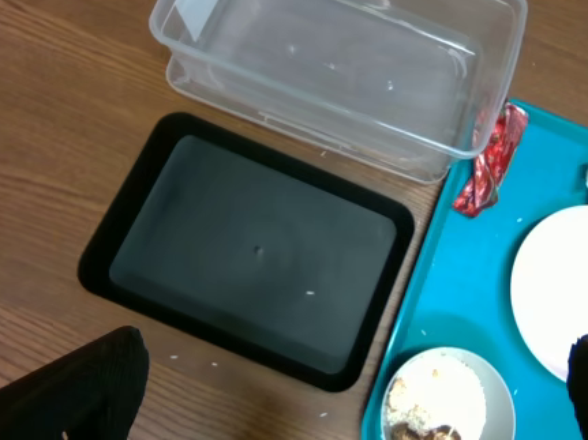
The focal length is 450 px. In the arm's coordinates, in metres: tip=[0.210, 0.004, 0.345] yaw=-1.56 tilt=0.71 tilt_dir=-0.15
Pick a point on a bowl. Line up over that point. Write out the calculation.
Bowl: at (497, 417)
Going straight down, the gripper lands at: (311, 314)
Offset right in the picture: about 0.172 m
Offset up in the picture: about -0.092 m
Picture right, in the arm's axes = (cos(yaw), sin(yaw)) = (cos(-1.56), sin(-1.56)) = (0.011, -1.000)
Picture up, in the arm's axes = (-sin(yaw), cos(yaw)) = (1.000, 0.011)
Move = offset right * picture right + offset up * picture up = 0.172 * (0.011, -1.000) + (-0.092) * (1.000, 0.011) = (-0.090, -0.173) m
Goal = tip + move = (0.210, 0.004) + (-0.090, -0.173) = (0.120, -0.169) m
Length of the move = sqrt((-0.090)^2 + (-0.173)^2) = 0.195 m
Already lined up (within 0.02 m)? 0.195 >= 0.02, so no
